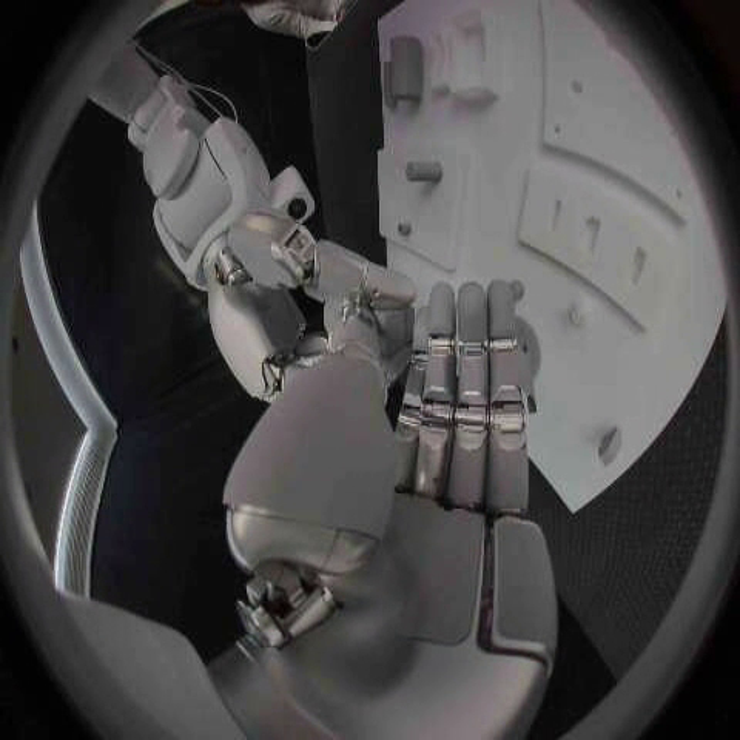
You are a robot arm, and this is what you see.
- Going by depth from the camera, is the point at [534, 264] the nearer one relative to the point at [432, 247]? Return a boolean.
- true
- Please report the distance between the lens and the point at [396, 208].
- roughly 243 mm
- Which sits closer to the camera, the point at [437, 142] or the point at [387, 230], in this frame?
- the point at [437, 142]
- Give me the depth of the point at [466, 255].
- roughly 192 mm
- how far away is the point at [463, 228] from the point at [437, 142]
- roughly 81 mm
